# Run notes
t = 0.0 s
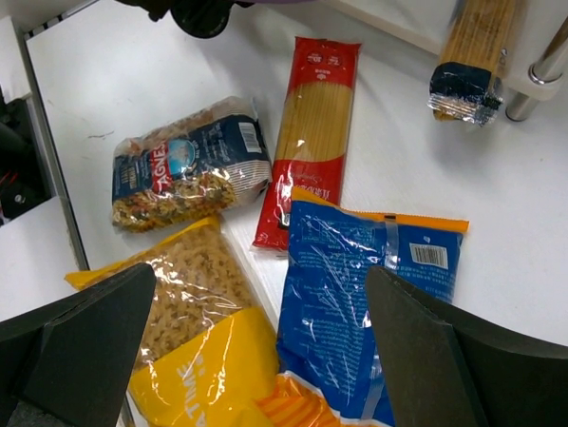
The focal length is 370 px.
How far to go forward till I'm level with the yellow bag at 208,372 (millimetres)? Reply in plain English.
39 millimeters in the pointing direction.

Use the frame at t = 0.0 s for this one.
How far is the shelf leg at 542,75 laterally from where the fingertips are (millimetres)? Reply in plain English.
Best guess: 266 millimeters right.

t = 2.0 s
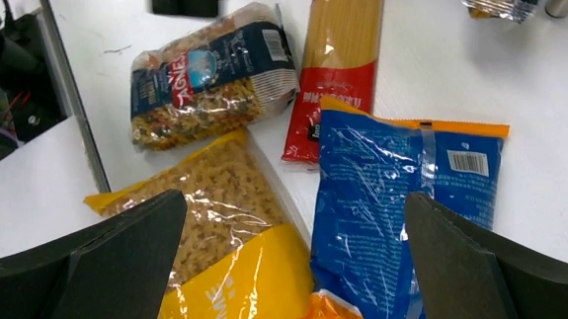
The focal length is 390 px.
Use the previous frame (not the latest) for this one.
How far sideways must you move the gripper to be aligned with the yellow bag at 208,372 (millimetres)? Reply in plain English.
Maybe 55 millimeters left.

